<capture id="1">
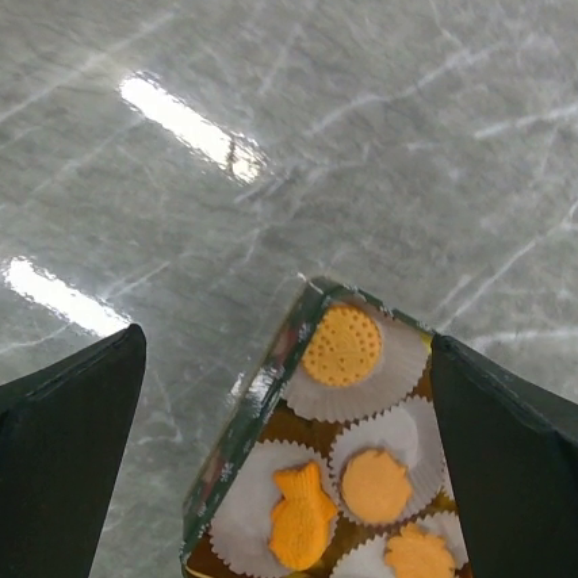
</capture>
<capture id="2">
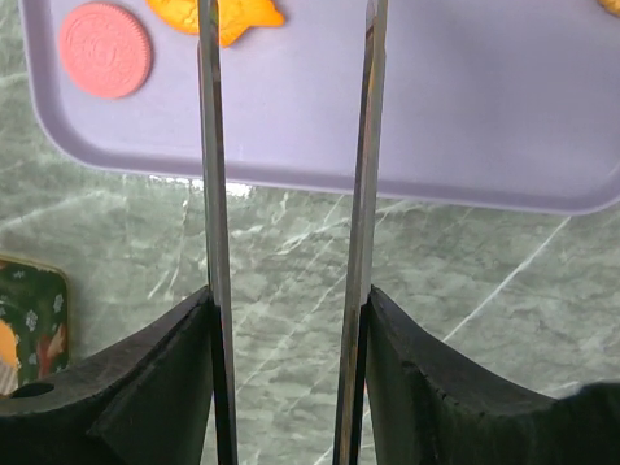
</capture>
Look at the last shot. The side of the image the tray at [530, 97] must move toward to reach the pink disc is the left.
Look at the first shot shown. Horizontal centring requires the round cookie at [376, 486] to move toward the left.
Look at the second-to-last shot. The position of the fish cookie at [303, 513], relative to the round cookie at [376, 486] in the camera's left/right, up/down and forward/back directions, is 0.043 meters to the left, 0.011 meters down and 0.012 meters back.
